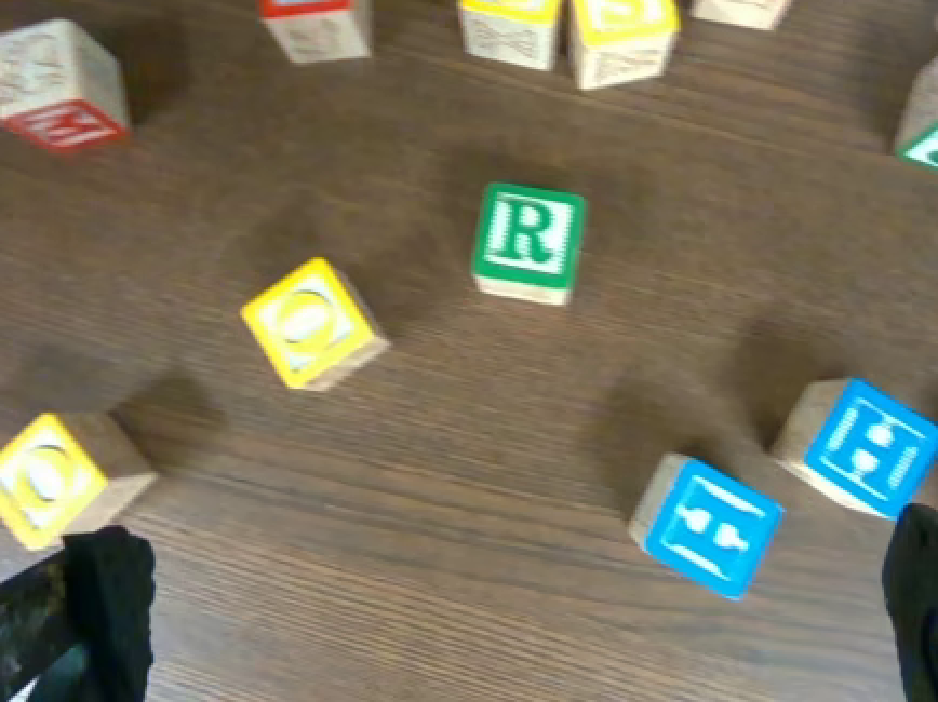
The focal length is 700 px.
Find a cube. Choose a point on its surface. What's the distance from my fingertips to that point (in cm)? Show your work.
Where the fingertips would meet: at (490, 562), depth ≈ 9.5 cm
Cube: at (57, 100), depth ≈ 23.1 cm
Forward = object depth − fingertip depth = 23.1 − 9.5 = 13.6 cm
Right of the fingertips ≈ -14.5 cm
Down from the fingertips ≈ -10.5 cm
Distance = √(forward² + right² + down²) = √(13.6² + (-14.5)² + (-10.5)²) = 22.5 cm
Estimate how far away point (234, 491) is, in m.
0.238
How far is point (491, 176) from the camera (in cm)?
25.0
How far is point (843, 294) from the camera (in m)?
0.236
